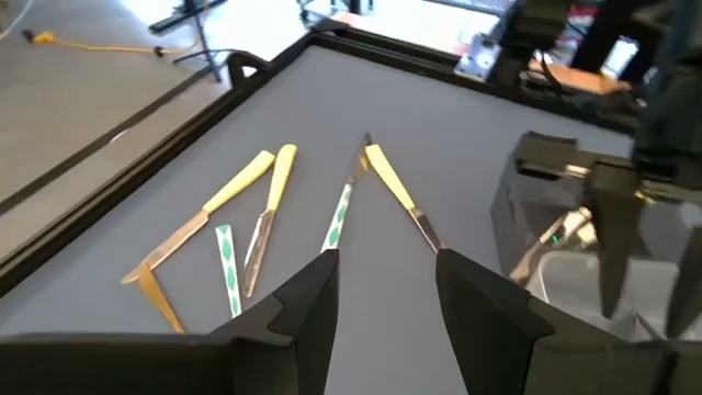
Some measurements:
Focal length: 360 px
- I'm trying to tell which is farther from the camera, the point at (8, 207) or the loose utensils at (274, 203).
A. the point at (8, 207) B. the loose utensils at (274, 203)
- A
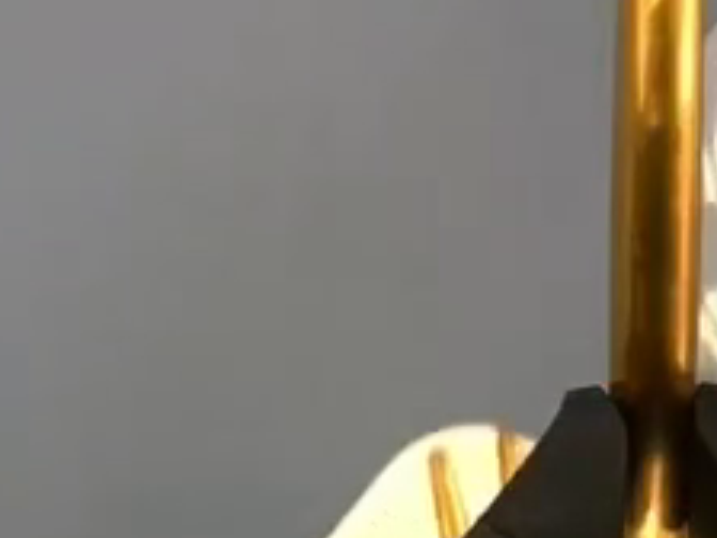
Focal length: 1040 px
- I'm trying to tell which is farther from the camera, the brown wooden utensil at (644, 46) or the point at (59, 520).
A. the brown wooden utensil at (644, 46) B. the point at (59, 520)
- B
